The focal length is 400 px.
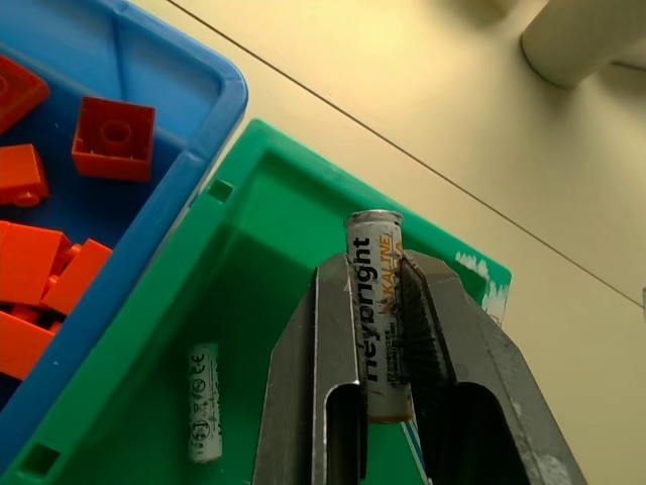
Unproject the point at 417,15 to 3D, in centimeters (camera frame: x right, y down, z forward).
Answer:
(8.1, -18.6, 32.4)

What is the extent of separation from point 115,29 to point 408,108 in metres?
0.195

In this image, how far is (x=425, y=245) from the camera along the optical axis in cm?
15.6

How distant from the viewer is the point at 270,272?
20.2 centimetres

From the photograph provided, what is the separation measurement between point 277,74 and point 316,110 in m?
0.034

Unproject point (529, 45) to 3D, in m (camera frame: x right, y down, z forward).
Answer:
(0.185, -0.172, 0.346)

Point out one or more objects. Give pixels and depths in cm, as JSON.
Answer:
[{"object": "green bin", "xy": [274, 272], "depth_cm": 20.2}]

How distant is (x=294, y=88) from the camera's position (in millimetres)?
254

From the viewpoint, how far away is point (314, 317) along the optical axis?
7.0 centimetres

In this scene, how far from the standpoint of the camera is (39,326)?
0.155 meters

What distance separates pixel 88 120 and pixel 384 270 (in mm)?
158

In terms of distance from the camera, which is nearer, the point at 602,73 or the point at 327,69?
the point at 327,69

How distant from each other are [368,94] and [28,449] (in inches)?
10.20

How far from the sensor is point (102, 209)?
18.0cm

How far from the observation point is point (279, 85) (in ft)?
0.819

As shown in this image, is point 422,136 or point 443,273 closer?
point 443,273

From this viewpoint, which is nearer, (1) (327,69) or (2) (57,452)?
(2) (57,452)

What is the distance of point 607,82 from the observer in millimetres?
390
